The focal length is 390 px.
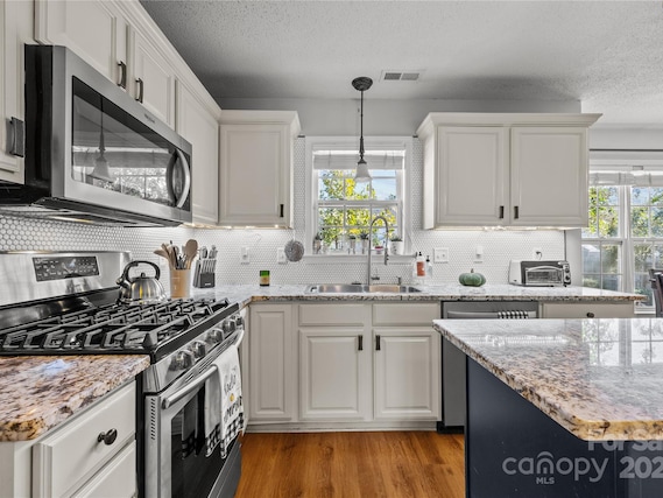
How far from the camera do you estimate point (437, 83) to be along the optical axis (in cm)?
294

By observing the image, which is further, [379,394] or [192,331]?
[379,394]

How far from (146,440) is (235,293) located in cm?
154

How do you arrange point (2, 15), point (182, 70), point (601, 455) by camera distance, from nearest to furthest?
1. point (601, 455)
2. point (2, 15)
3. point (182, 70)

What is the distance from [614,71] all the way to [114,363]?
3.51m

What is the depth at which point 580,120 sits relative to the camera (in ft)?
9.35

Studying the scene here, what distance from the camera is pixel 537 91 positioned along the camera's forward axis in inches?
121

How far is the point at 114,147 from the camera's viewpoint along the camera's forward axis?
4.54 ft

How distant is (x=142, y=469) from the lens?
3.36ft

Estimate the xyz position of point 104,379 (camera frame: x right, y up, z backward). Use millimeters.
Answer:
(-499, -287, -859)

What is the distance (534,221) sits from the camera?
9.46 feet

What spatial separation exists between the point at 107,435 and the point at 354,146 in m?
2.75

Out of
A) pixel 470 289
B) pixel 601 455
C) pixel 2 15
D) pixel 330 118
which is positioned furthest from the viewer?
pixel 330 118

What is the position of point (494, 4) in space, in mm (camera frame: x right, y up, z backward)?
(856, 1284, -2030)

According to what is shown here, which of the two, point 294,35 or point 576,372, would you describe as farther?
point 294,35

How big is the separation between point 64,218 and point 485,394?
5.68 feet

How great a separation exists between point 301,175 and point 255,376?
1625 millimetres

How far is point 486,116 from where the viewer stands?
2839 millimetres

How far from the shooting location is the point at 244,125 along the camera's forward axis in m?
2.85

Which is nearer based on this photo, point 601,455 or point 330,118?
point 601,455

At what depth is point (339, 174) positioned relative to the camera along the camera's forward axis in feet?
10.8

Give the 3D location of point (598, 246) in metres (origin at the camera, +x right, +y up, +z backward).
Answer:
(2.80, 0.02, -4.05)

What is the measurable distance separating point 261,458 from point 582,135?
3117mm
